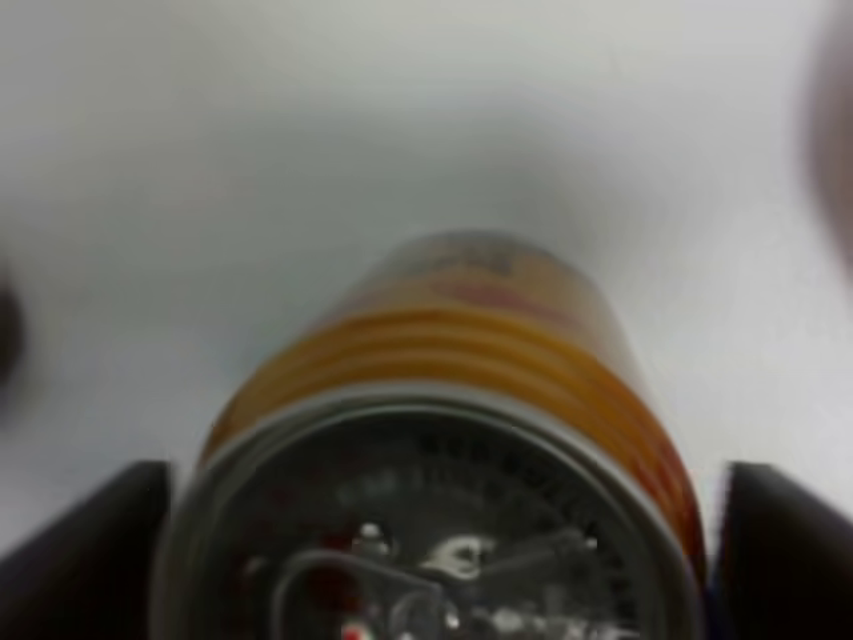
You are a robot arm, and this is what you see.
| TCP lateral offset to the can @ (419,406) (mm; count right as positive) | -5 |
| Vertical direction from the gripper axis to the can @ (419,406) in wrist view | up |
| the can @ (419,406) camera distance (mm) | 78 |
